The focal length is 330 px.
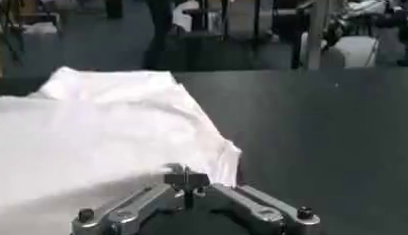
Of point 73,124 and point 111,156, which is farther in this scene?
point 73,124

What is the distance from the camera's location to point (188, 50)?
1.437 m

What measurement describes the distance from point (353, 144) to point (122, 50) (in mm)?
3496

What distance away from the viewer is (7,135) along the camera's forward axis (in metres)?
0.344

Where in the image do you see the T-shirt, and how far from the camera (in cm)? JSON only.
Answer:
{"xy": [14, 160], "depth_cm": 30.6}

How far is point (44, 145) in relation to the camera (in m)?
0.330

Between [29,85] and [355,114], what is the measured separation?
1.549 feet

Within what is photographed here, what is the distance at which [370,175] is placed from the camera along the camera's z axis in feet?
1.006

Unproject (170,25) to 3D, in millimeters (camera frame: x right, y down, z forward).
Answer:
(-162, -443, 1570)

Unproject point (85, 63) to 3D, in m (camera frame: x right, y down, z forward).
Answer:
(-1.194, -0.544, 3.199)

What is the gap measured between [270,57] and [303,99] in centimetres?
292.1

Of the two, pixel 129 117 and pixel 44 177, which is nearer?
pixel 44 177

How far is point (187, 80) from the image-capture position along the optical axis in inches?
20.12

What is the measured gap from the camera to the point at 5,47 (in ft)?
11.719

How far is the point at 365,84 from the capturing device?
48.8cm

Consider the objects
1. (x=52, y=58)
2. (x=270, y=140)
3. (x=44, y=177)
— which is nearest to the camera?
(x=44, y=177)

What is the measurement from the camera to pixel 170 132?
355mm

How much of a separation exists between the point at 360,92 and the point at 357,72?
0.083 meters
